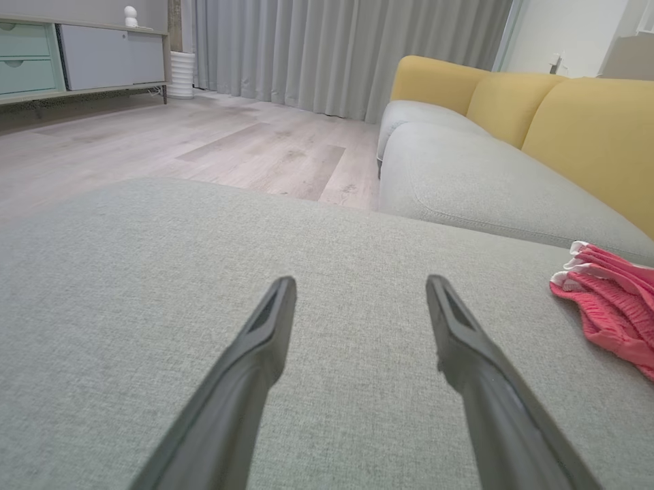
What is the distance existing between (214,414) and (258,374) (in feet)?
0.049

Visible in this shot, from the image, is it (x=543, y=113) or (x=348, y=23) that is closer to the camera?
(x=543, y=113)

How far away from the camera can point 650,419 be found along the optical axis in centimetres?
18.5

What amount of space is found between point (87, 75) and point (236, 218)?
7.300 ft

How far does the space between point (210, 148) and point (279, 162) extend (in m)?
0.386

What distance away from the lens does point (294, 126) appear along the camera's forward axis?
2.724 metres

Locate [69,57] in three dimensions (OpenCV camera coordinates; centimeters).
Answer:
(-133.3, -97.3, 182.7)

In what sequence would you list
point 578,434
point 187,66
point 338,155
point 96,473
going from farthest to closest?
point 187,66 → point 338,155 → point 578,434 → point 96,473

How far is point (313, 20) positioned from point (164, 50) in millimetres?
1432

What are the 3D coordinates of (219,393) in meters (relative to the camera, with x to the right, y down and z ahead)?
(-0.021, 0.029, 0.066)

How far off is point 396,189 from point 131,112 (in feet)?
7.307

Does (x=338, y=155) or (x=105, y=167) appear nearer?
(x=105, y=167)

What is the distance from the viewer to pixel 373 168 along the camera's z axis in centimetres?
201.6

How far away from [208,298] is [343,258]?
123 mm

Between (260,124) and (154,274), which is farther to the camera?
(260,124)

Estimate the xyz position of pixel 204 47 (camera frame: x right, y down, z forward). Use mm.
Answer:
(-1231, -1986, 3520)

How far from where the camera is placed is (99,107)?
2350 millimetres

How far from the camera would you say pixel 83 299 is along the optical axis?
23.8 cm

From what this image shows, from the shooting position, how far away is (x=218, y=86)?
3.670m

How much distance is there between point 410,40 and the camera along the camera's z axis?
317.5cm

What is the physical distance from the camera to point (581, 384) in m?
0.205

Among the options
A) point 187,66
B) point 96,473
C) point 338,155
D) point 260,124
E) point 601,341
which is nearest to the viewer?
point 96,473

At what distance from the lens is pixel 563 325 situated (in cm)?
25.5
